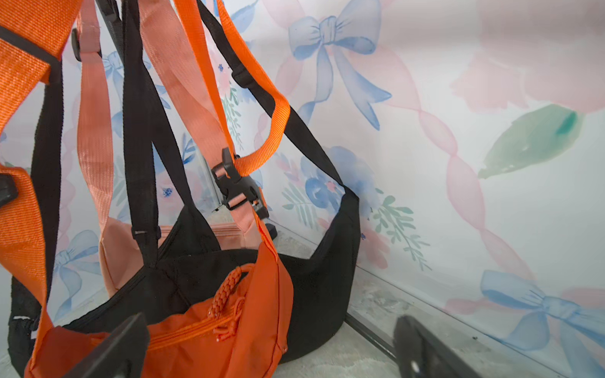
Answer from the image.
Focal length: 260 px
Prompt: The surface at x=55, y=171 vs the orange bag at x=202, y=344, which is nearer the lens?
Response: In the depth comparison of the surface at x=55, y=171 and the orange bag at x=202, y=344, the closer one is the surface at x=55, y=171.

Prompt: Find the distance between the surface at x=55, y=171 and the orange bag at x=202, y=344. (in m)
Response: Taking depth into account, the surface at x=55, y=171 and the orange bag at x=202, y=344 are 0.217 m apart.

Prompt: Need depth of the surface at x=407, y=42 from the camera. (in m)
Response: The camera sees the surface at x=407, y=42 at a depth of 0.301 m.

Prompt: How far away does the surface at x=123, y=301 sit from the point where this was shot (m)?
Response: The photo places the surface at x=123, y=301 at a depth of 0.341 m.

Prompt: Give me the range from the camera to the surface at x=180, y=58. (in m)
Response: The surface at x=180, y=58 lies at roughly 0.262 m from the camera.

